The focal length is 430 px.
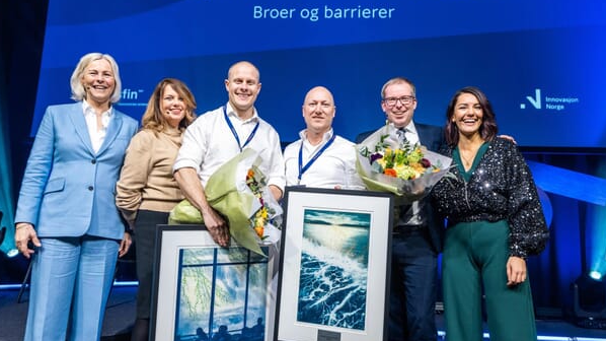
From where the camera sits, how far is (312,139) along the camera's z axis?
2.21m

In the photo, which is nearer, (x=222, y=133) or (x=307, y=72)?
(x=222, y=133)

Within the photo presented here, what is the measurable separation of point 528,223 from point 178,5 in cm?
315

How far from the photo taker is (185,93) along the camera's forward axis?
7.54 feet

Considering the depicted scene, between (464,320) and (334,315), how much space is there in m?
0.57

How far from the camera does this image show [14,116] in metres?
4.30

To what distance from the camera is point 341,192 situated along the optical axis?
178 centimetres

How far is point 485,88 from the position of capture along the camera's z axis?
3401 mm

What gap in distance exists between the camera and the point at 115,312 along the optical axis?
327cm

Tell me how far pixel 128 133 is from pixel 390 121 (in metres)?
1.37

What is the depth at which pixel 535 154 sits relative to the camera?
154 inches

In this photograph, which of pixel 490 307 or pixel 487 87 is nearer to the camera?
pixel 490 307

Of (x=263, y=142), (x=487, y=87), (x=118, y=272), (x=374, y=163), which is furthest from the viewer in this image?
(x=118, y=272)

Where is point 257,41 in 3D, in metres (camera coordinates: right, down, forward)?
(-0.38, -1.08, 3.59)

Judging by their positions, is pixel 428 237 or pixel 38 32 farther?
pixel 38 32

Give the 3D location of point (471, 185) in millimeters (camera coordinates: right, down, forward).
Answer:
(729, 64, 1865)

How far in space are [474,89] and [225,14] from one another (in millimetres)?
2358

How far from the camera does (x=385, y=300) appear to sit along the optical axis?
1743 mm

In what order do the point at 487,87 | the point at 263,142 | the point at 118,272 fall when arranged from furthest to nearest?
the point at 118,272 > the point at 487,87 > the point at 263,142

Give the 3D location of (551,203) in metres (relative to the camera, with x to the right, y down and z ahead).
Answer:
(2.25, 0.30, 3.92)

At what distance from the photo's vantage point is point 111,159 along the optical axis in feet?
6.70

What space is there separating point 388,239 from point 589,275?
9.92ft

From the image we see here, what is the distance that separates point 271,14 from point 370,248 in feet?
8.23
